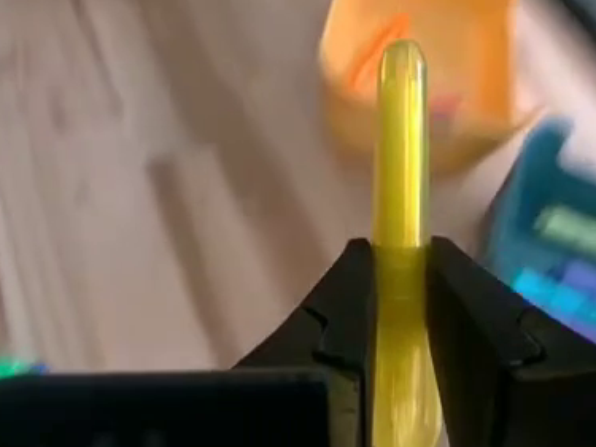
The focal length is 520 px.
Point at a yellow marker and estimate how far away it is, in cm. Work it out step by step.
Pixel: (406, 400)
Edges: (374, 248), (426, 248)
Size in pixels = 426 - 374 = 52 px
Actual size ≈ 1.0 cm
Distance = focal length * actual size / size in pixels = 520 * 1.0 / 52 = 10.0 cm
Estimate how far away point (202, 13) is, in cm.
40.5
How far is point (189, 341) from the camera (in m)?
0.28
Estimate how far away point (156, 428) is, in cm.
3.6
